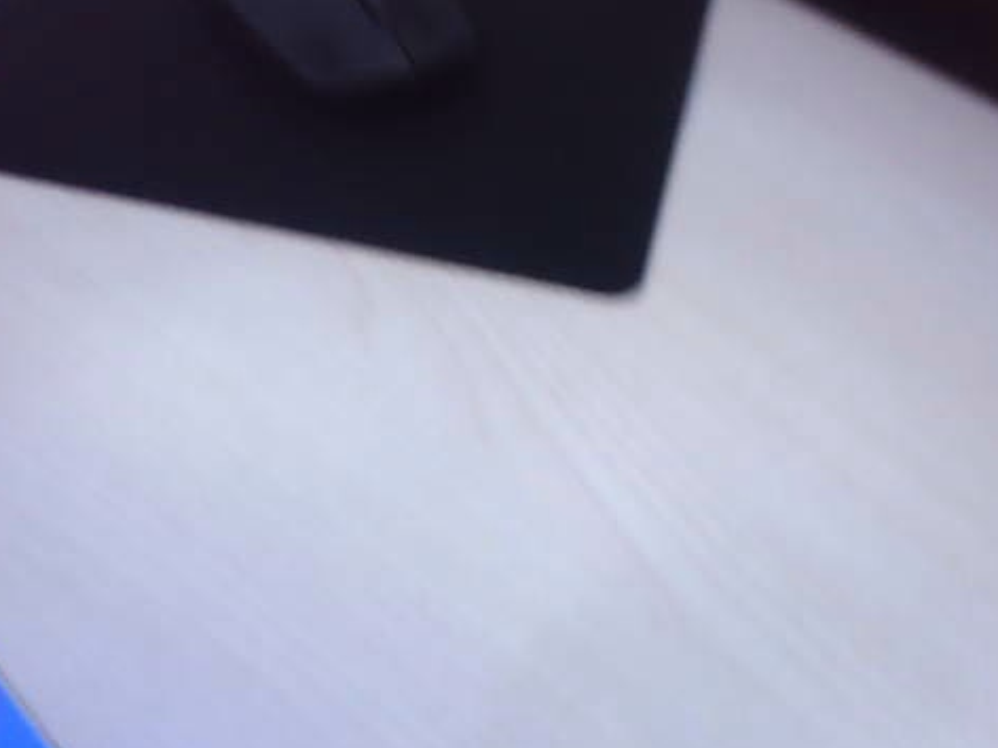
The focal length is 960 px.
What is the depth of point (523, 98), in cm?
29.4
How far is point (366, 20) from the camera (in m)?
0.266
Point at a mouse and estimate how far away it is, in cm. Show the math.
Location: (356, 26)
Endpoints: (252, 29), (472, 29)
Span in pixels = 472 - 252 = 220 px
Actual span ~ 6.4 cm
Depth = focal length * actual span / span in pixels = 960 * 6.4 / 220 = 27.9 cm
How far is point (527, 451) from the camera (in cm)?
21.1
